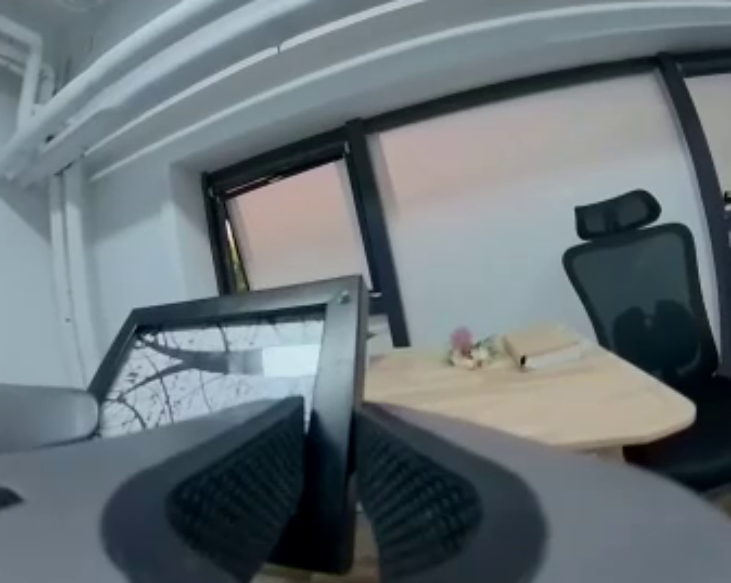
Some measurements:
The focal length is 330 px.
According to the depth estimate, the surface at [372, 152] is 1.52 m from the camera.
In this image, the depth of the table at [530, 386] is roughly 0.66 m.
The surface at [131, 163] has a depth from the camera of 1.45 m.
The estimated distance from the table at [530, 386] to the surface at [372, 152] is 1.28 m.
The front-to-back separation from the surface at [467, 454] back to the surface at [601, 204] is 1.06 m.
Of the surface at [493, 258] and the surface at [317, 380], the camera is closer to the surface at [317, 380].
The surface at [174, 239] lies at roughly 1.42 m from the camera.
